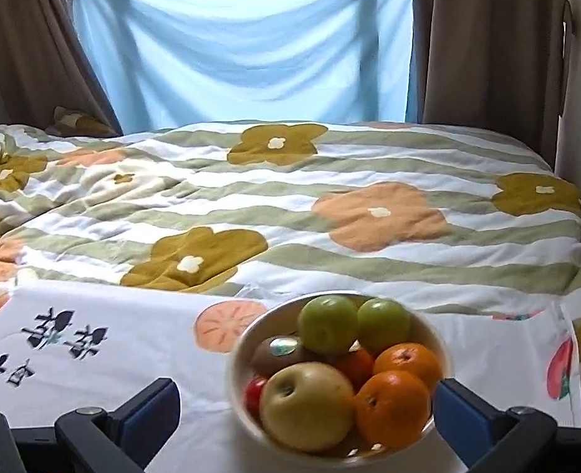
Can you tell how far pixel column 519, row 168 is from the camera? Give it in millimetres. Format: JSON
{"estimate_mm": 1121}

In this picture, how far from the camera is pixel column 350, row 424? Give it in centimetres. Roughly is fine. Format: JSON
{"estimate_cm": 32}

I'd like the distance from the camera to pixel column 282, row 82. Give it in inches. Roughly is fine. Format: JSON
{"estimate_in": 64}

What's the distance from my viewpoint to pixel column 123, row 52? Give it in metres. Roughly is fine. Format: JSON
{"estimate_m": 1.64}

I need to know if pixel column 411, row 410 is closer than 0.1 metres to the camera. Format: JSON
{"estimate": false}

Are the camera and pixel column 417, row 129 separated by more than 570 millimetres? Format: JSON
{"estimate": true}

